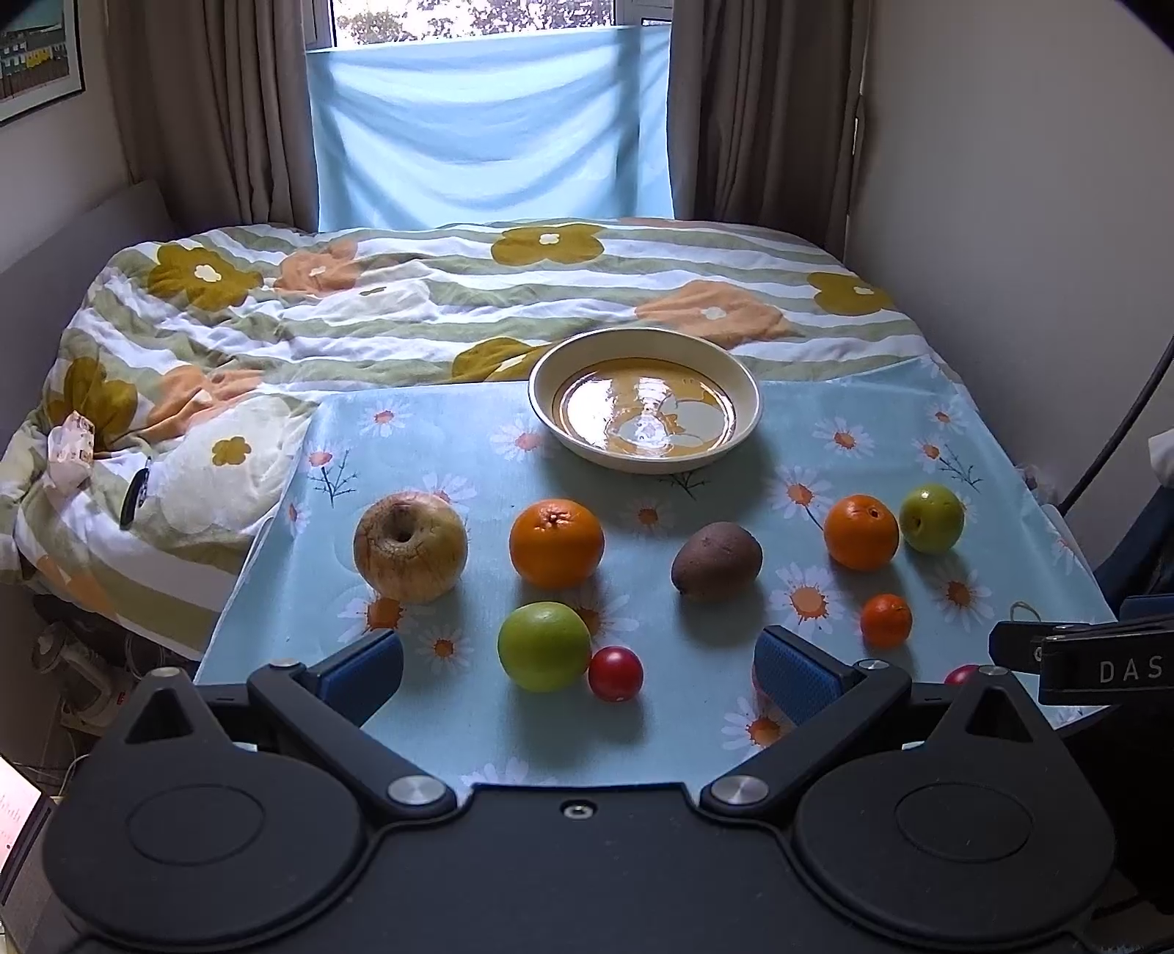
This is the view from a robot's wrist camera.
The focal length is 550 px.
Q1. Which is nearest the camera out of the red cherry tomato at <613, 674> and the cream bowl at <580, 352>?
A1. The red cherry tomato is in front.

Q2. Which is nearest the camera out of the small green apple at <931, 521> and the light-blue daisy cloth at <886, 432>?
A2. The small green apple is in front.

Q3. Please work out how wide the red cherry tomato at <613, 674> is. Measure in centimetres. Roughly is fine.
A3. I'd estimate 3 cm.

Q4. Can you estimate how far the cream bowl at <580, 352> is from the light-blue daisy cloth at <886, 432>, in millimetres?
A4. Estimated: 309 mm.

